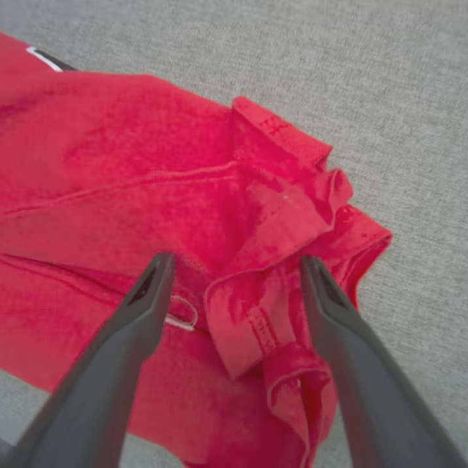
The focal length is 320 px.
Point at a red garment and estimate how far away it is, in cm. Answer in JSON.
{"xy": [18, 174], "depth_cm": 14.1}
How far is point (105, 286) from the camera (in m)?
0.139
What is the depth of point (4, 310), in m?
0.143
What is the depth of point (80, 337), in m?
0.136
